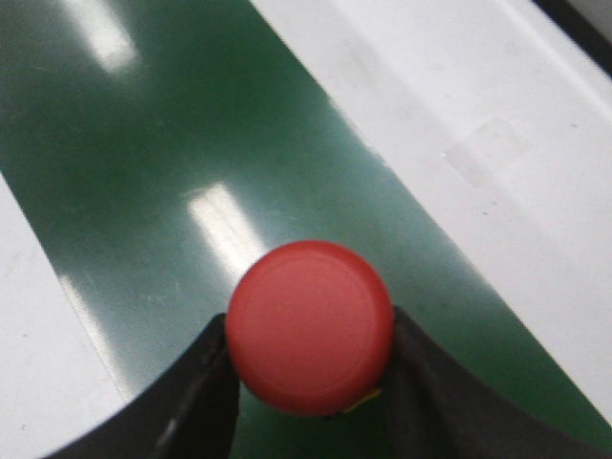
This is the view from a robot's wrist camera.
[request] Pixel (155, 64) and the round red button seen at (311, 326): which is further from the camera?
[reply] pixel (155, 64)
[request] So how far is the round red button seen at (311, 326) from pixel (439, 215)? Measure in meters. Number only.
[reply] 0.195
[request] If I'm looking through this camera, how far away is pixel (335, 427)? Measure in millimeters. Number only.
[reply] 184
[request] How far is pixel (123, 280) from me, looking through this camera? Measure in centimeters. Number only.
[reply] 20.7
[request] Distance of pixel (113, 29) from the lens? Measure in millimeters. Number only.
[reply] 250
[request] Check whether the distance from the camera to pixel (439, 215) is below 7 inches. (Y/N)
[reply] N
